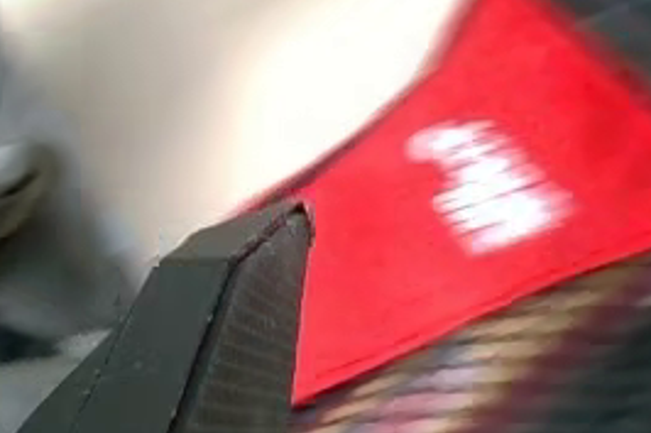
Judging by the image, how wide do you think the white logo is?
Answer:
0.8 inches.
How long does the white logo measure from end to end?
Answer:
1.3 inches.
